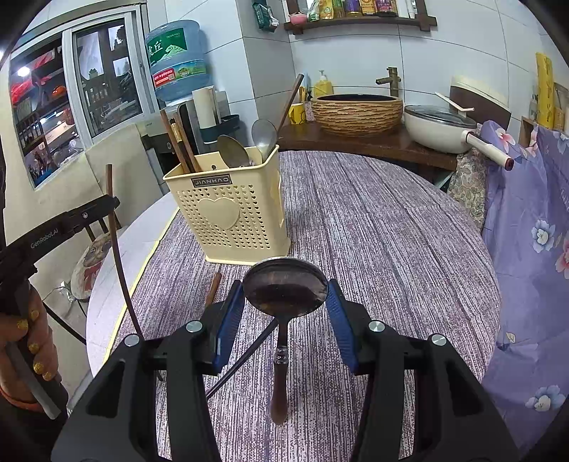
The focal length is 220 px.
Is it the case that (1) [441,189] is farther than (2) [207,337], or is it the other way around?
(1) [441,189]

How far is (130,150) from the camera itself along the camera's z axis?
81.9 centimetres

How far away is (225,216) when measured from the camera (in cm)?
26.5

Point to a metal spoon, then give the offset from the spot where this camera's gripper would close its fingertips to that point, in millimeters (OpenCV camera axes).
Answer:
(285, 286), offset (-1, -5, -11)

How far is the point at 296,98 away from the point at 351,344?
1240 millimetres

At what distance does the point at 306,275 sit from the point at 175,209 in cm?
47.8

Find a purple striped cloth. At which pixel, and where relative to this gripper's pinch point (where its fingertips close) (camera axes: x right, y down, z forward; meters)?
(373, 231), offset (0.143, -0.033, 0.207)

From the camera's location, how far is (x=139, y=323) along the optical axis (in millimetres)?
252

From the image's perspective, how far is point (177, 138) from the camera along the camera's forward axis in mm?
269

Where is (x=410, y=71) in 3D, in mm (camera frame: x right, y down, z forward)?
(598, -757, 711)

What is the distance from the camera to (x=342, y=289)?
0.264 m

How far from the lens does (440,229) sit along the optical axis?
310 mm

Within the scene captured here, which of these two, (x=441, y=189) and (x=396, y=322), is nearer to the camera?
(x=396, y=322)

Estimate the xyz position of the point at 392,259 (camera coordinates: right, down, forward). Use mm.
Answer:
(154, 44, 285)

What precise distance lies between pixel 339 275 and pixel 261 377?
0.532 feet

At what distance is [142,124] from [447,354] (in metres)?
1.219

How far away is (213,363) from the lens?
65mm

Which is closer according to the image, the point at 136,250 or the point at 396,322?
the point at 396,322

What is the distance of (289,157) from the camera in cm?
63.2
